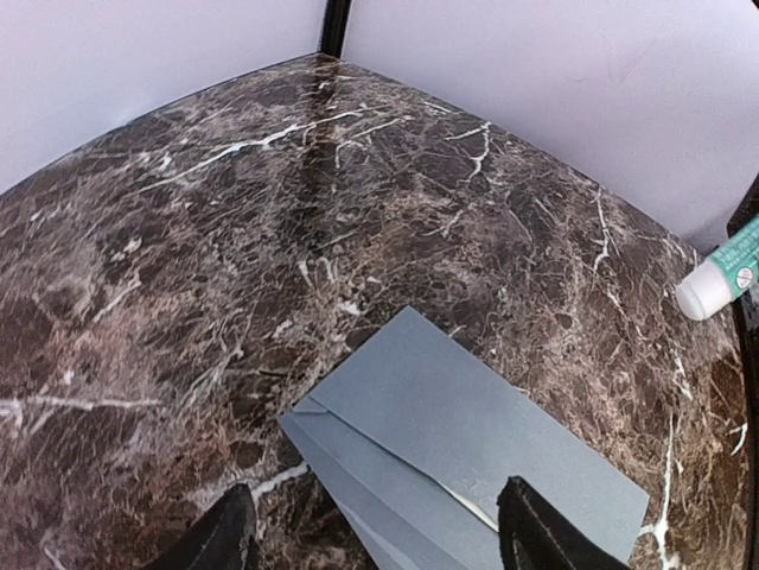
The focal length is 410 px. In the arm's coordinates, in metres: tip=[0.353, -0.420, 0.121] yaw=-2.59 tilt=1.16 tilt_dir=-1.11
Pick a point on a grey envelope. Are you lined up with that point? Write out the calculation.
Grey envelope: at (412, 428)
Where the gripper would land if lowered vertically: (332, 543)
Offset right in the image ≈ 0.041 m
Offset up in the image ≈ 0.065 m
Image right, in the arm's axes = (cos(yaw), sin(yaw)) = (cos(-2.59), sin(-2.59)) = (-0.852, -0.524)
Image up, in the arm's axes = (-sin(yaw), cos(yaw)) = (0.524, -0.852)
Move = offset right · image right + offset up · image up = 0.041 · (-0.852, -0.524) + 0.065 · (0.524, -0.852) = (-0.001, -0.077) m
New position = tip + move = (0.353, -0.420) + (-0.001, -0.077) = (0.352, -0.497) m
Length of the move = √((-0.001)² + (-0.077)²) = 0.077 m
Lined up (within 0.02 m)? 0.077 ≥ 0.02, so no
